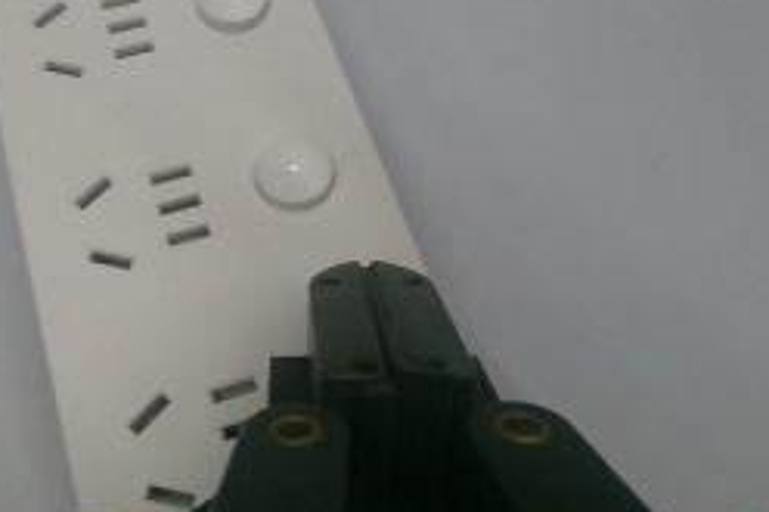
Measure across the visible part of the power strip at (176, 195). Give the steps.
Physical size: about 6.6 cm
Edge pixels: (20, 228), (375, 155)
Size in pixels = sqrt((375 - 20)^2 + (228 - 155)^2) = 362 px
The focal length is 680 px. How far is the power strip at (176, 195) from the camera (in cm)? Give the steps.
Depth = focal length * physical size / size in pixels = 680 * 6.6 / 362 = 12.4 cm
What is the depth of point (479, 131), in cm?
16.8
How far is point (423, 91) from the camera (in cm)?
17.2
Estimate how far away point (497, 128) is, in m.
0.169
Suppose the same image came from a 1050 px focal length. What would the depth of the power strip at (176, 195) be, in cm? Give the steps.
Depth = focal length * physical size / size in pixels = 1050 * 6.6 / 362 = 19.1 cm
